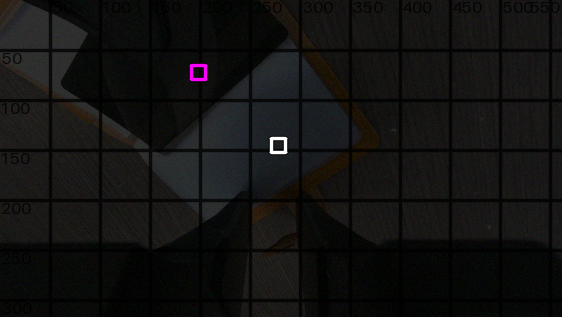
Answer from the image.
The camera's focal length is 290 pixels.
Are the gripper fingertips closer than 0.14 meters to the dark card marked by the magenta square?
Yes
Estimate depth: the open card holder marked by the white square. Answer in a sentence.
I'd estimate 0.134 meters.
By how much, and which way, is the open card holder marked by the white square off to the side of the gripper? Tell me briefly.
Around 0.004 meters right.
